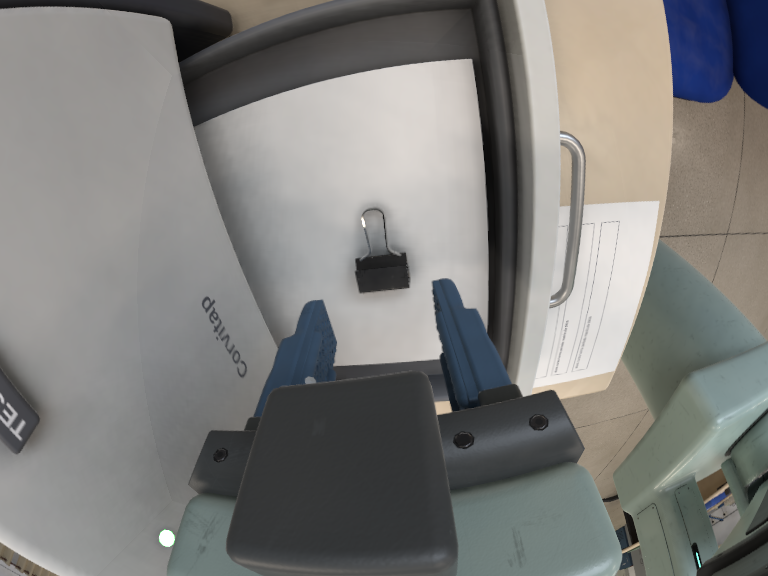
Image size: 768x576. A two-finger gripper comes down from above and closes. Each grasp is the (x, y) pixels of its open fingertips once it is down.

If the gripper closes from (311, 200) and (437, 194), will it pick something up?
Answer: No

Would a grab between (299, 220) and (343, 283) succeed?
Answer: No

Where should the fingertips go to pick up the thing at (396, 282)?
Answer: [[327, 263], [437, 254]]

